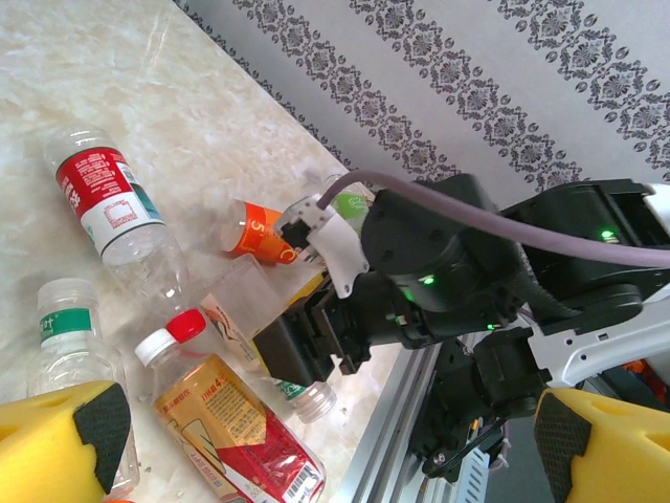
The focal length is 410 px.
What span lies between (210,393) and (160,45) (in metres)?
0.53

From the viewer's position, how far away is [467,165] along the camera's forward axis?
69.0 centimetres

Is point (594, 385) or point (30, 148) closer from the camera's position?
point (30, 148)

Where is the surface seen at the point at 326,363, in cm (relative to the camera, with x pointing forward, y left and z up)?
(30.9, 0.1, -8.1)

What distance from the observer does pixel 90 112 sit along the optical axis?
46.9 centimetres

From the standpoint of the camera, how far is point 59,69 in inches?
18.75

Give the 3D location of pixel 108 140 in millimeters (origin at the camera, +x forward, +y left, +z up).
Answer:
(391, 210, 109)

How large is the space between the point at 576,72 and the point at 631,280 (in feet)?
1.53

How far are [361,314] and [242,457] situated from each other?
13.7 centimetres

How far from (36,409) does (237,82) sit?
2.194 feet

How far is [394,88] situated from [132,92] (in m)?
0.40

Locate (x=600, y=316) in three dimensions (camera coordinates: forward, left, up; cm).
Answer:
(22.9, -15.3, -3.5)

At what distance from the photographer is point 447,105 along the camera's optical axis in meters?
0.66

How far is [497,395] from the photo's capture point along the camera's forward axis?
0.44 m

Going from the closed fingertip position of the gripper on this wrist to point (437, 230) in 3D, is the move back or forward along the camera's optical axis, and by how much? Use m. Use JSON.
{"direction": "forward", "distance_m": 0.112}

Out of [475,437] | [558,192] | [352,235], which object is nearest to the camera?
[558,192]

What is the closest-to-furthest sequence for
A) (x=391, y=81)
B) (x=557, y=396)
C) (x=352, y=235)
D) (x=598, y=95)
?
(x=557, y=396) < (x=352, y=235) < (x=598, y=95) < (x=391, y=81)

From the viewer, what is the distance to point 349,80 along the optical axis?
704 mm

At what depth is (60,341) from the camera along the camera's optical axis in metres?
0.29

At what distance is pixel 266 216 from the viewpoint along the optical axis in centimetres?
44.9

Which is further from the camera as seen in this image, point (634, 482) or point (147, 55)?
point (147, 55)

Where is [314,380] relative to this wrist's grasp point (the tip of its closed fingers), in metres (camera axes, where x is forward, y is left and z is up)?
(0.211, 0.011, -0.059)

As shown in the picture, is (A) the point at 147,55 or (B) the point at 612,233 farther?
(A) the point at 147,55

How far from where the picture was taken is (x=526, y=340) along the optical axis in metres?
0.44

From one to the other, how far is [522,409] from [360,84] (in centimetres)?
54.8

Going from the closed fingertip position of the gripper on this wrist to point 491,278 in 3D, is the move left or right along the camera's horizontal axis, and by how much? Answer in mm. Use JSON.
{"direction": "right", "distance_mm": 90}

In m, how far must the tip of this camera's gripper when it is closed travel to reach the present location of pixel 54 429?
0.05
